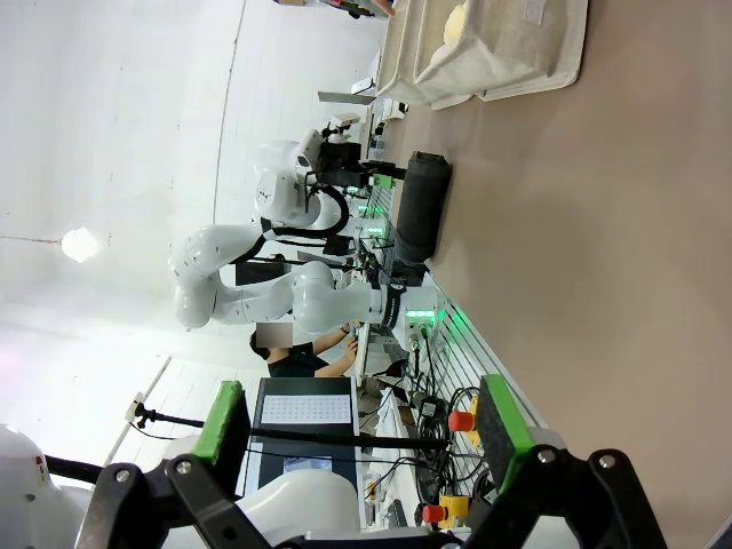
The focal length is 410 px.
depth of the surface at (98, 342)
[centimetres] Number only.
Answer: 376.5
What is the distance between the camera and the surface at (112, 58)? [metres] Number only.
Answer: 3.498
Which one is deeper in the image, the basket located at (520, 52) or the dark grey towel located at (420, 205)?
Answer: dark grey towel
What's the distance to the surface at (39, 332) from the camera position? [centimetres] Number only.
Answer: 349.8
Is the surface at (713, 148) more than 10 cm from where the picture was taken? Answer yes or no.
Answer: yes
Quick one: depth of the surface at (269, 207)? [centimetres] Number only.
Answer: 80.6
